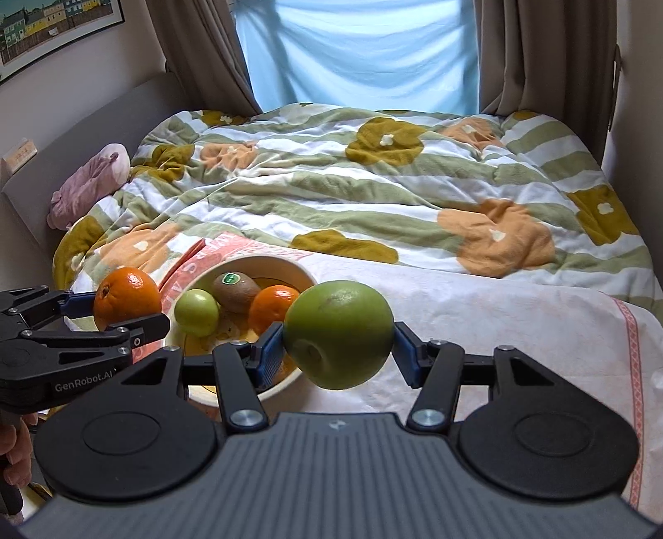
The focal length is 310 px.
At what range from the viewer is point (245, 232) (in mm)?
790

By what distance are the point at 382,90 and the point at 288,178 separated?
0.809 m

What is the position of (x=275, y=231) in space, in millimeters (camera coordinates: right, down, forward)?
(-150, -61, 777)

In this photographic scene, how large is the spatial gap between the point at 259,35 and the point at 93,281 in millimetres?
1367

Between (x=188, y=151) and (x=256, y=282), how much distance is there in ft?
2.989

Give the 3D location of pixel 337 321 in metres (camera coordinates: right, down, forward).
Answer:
(0.001, 0.026, 0.117)

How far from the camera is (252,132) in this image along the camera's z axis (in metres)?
1.243

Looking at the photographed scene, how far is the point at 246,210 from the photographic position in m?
0.869

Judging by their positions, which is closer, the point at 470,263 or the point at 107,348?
the point at 107,348

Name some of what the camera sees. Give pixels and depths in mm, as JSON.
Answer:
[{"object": "big green apple", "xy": [339, 333], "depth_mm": 116}, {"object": "small green apple", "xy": [197, 311], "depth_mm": 318}, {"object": "pink plush", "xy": [91, 182], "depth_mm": 842}, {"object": "bowl", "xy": [304, 273], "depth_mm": 351}, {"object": "kiwi", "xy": [240, 292], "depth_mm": 340}, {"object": "smaller orange", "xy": [272, 307], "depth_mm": 296}]

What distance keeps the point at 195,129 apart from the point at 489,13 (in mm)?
1305

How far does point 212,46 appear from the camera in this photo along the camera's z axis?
1.161 m

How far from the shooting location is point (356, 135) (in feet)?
3.237

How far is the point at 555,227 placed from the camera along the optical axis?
58.6cm

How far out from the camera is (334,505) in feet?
0.115

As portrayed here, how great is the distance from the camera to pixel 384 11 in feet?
3.419

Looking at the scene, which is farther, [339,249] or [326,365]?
[339,249]

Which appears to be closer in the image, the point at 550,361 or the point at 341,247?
the point at 550,361
